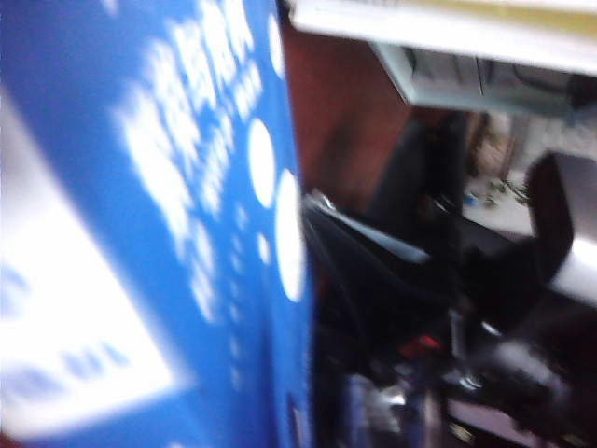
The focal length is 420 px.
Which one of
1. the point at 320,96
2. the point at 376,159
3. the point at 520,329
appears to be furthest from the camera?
the point at 376,159

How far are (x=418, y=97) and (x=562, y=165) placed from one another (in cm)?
22.5

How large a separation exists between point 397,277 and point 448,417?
6.3 cm

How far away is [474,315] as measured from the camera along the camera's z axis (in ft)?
0.655

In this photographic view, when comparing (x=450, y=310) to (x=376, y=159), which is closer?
(x=450, y=310)

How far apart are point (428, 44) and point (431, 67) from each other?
0.623ft

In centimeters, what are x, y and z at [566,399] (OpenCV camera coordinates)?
(13.6, 9.1, 22.1)

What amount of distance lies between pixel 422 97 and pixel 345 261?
0.742 feet

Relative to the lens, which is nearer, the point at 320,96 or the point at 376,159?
the point at 320,96

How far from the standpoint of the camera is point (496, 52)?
162mm

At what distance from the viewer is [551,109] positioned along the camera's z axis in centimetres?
32.2

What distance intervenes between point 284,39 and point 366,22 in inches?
1.80

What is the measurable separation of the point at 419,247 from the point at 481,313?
0.136 feet

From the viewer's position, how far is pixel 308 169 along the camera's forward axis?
0.822 ft

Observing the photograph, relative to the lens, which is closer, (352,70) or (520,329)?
(520,329)

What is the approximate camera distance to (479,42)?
0.161 metres

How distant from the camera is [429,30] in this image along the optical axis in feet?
0.537

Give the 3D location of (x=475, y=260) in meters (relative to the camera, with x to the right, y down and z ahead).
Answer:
(0.088, 0.019, 0.223)

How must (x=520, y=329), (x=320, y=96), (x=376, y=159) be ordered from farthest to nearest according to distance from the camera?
(x=376, y=159) → (x=320, y=96) → (x=520, y=329)

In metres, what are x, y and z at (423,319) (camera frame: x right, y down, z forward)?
(0.055, 0.045, 0.200)

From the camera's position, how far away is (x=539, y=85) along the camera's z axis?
1.000 ft

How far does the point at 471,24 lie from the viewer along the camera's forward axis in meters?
0.157

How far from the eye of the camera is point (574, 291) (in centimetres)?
15.1
